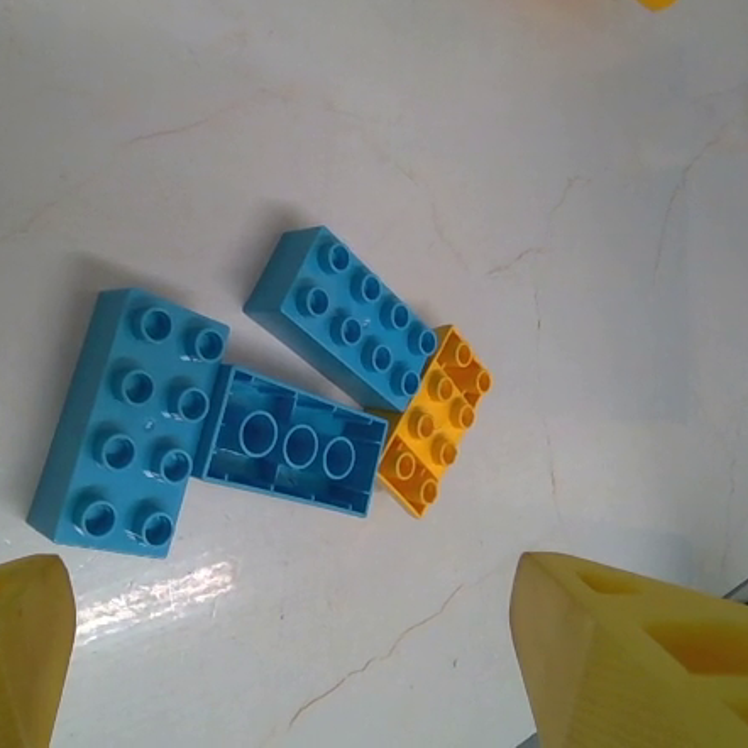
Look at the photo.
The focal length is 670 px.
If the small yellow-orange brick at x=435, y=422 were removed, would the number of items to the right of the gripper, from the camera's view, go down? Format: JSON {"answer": "yes"}
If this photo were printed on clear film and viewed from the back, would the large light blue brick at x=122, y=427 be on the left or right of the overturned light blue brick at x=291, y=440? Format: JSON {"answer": "right"}
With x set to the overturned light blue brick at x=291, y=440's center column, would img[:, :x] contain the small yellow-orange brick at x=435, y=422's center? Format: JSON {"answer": "no"}
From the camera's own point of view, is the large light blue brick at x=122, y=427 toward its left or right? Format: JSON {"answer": "left"}
